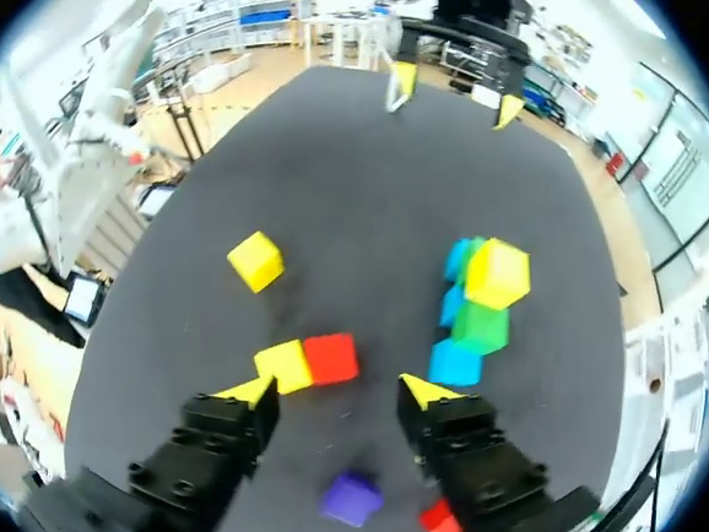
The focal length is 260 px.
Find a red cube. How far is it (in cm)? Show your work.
Position in the image: (330, 354)
Edges: (308, 363), (355, 354)
Size in pixels = √((355 − 308)² + (363 − 354)²) = 48 px
Physical size ≈ 3.1 cm
Depth = focal length × physical size ÷ size in pixels = 260 × 3.1 ÷ 48 = 16.8 cm
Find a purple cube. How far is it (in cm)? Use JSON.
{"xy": [352, 499], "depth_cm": 12.2}
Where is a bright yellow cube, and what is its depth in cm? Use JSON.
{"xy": [499, 269], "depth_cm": 13.2}
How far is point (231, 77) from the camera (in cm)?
220.5
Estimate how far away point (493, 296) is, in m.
0.143
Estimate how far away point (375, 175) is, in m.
0.276
